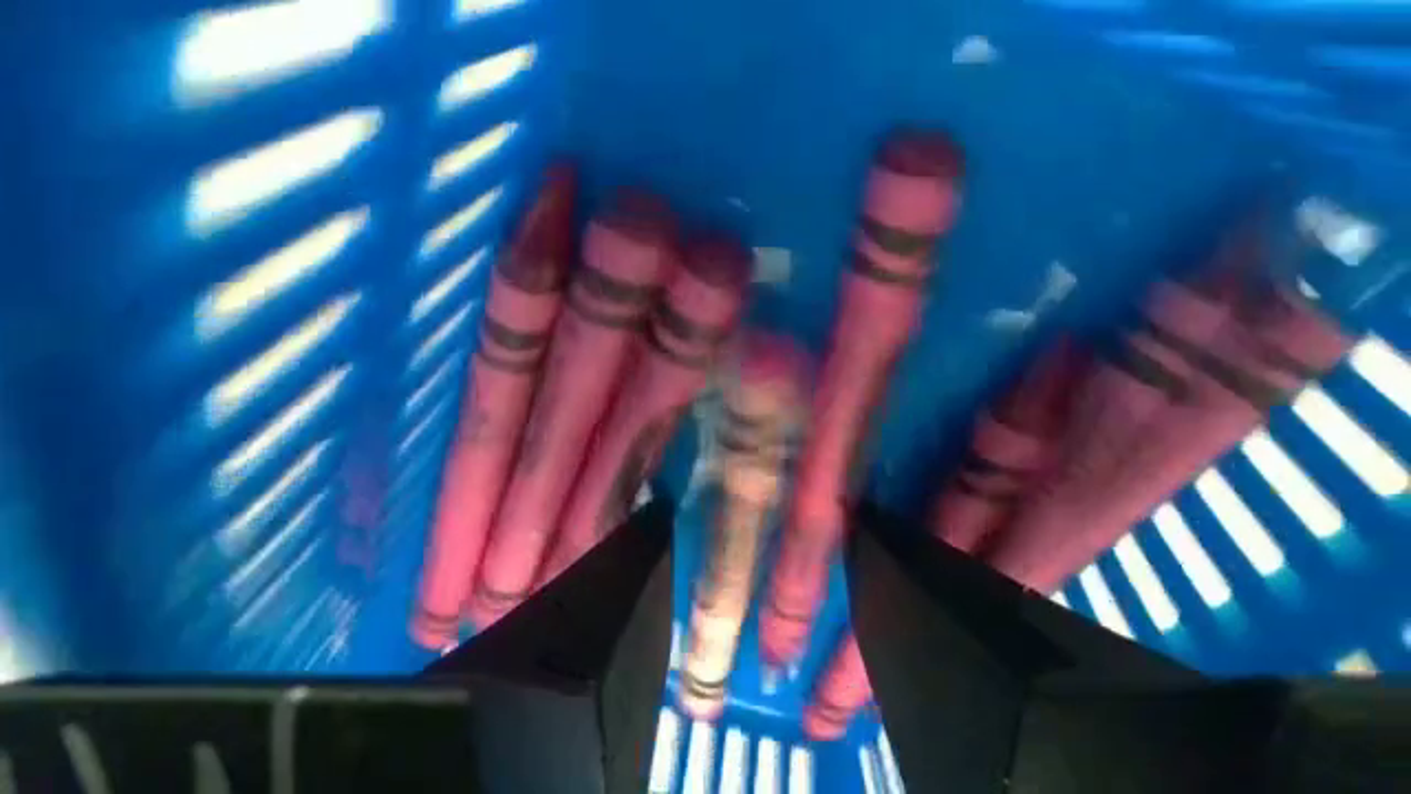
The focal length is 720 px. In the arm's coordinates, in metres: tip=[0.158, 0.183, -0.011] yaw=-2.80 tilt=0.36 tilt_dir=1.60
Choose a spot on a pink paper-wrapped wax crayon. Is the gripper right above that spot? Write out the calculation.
Pink paper-wrapped wax crayon: at (913, 179)
Going straight down, the gripper lands at: (768, 524)
Gap right in the picture ≈ 0.010 m
Gap up in the picture ≈ 0.056 m
Picture right, in the arm's axes = (cos(yaw), sin(yaw)) = (cos(-2.80), sin(-2.80)) = (-0.942, -0.335)
Picture up, in the arm's axes = (-sin(yaw), cos(yaw)) = (0.335, -0.942)
Move = gap right * picture right + gap up * picture up = 0.010 * (-0.942, -0.335) + 0.056 * (0.335, -0.942) = (0.009, -0.056) m
Target = tip + move = (0.158, 0.183) + (0.009, -0.056) = (0.167, 0.127) m
Distance to move = sqrt(0.009^2 + (-0.056)^2) = 0.057 m
Lined up (within 0.02 m)? 0.057 >= 0.02, so no
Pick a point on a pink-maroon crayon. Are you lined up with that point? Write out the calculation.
Pink-maroon crayon: at (532, 267)
Going straight down, the gripper lands at: (768, 524)
Gap right in the picture ≈ -0.030 m
Gap up in the picture ≈ 0.044 m
Picture right, in the arm's axes = (cos(yaw), sin(yaw)) = (cos(-2.80), sin(-2.80)) = (-0.942, -0.335)
Picture up, in the arm's axes = (-sin(yaw), cos(yaw)) = (0.335, -0.942)
Move = gap right * picture right + gap up * picture up = -0.030 * (-0.942, -0.335) + 0.044 * (0.335, -0.942) = (0.043, -0.031) m
Target = tip + move = (0.158, 0.183) + (0.043, -0.031) = (0.201, 0.152) m
Distance to move = sqrt(0.043^2 + (-0.031)^2) = 0.053 m
Lined up (within 0.02 m)? 0.053 >= 0.02, so no
